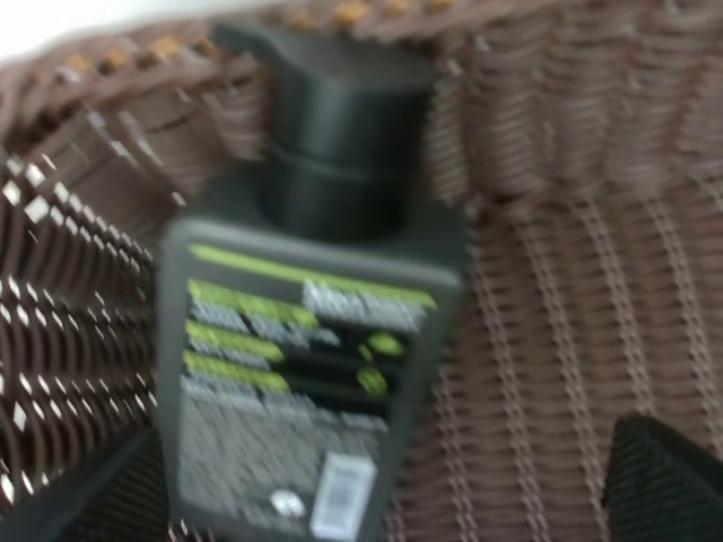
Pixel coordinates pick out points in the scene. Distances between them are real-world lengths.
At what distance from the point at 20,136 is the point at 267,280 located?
0.224 ft

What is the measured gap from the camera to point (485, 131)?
0.181 meters

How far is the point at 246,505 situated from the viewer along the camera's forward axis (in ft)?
0.541

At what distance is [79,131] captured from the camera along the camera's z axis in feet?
0.512

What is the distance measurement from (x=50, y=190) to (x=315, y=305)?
78mm

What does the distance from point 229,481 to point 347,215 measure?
2.97 inches

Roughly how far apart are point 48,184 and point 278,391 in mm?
74

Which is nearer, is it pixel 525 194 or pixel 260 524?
pixel 260 524

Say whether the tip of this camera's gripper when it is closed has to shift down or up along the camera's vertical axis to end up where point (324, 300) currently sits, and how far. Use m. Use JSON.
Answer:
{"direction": "up", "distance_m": 0.024}

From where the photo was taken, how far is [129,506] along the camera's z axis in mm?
106

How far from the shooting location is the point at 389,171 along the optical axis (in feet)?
0.391

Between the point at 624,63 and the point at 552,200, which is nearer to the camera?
the point at 624,63

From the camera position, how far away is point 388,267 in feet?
0.401

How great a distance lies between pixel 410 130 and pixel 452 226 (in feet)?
0.084

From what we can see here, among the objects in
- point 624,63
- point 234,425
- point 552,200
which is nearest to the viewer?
point 234,425

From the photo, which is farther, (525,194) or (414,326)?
(525,194)

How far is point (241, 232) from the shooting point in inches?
4.71

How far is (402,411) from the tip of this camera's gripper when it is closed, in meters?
0.021

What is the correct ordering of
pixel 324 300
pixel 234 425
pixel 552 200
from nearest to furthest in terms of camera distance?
pixel 324 300
pixel 234 425
pixel 552 200

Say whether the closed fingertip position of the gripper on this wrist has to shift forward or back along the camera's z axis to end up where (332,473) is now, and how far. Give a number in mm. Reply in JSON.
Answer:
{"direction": "forward", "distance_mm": 34}

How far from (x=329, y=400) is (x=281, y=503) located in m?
0.038

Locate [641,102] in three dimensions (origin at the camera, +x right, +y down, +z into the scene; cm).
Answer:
(7.2, -4.3, 18.5)

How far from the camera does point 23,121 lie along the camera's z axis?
0.485 ft

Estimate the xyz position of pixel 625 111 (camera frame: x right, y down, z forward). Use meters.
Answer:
(0.068, -0.041, 0.186)

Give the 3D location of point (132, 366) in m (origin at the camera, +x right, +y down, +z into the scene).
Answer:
(-0.069, 0.030, 0.207)

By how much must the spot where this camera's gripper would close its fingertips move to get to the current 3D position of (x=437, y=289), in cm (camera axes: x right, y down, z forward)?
(0.9, -2.6, 0.1)

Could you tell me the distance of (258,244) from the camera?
12.0cm
